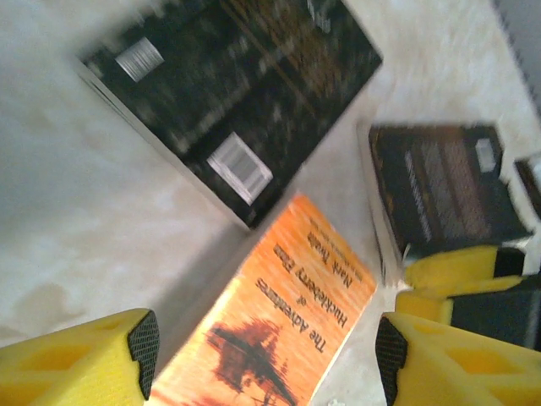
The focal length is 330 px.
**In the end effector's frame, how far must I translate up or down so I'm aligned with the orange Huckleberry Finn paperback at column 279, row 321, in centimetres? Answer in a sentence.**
For the arm to point straight at the orange Huckleberry Finn paperback at column 279, row 321, its up/down shift in the end effector's frame is 9.0 cm down.

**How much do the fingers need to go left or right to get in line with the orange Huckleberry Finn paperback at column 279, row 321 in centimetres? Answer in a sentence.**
The off-center distance of the orange Huckleberry Finn paperback at column 279, row 321 from the gripper centerline is 0.8 cm right.

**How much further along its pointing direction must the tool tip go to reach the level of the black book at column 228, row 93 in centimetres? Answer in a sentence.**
Along the tool axis, the black book at column 228, row 93 sits beyond the tool tip by 16.6 cm.

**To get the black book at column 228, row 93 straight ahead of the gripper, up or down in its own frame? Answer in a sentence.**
In the tool frame, pointing straight at the black book at column 228, row 93 requires the gripper to move up.

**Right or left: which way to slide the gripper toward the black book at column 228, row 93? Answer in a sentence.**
To bring the tool in line with the black book at column 228, row 93, nudge it left.

